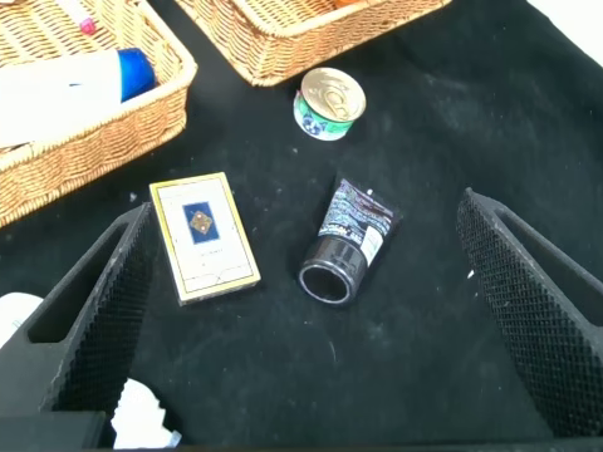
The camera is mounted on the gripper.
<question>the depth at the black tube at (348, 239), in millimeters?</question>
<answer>around 318 mm</answer>
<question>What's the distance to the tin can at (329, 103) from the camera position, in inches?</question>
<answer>around 14.9 in</answer>
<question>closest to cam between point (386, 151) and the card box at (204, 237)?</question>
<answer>the card box at (204, 237)</answer>
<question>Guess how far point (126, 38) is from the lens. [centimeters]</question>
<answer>around 35.3 cm</answer>
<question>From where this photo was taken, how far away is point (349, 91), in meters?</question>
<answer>around 0.393 m</answer>
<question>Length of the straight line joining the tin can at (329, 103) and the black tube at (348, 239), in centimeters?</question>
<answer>around 13.8 cm</answer>
